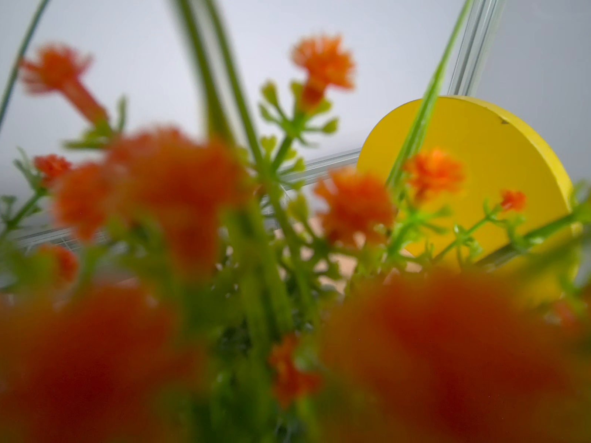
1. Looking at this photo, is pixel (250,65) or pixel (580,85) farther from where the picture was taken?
pixel (580,85)
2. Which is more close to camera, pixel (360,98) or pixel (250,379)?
pixel (250,379)
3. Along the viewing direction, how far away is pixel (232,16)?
306 millimeters
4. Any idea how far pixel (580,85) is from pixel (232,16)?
545 millimeters
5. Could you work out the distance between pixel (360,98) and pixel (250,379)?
476 millimeters
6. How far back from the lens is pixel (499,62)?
478 millimeters
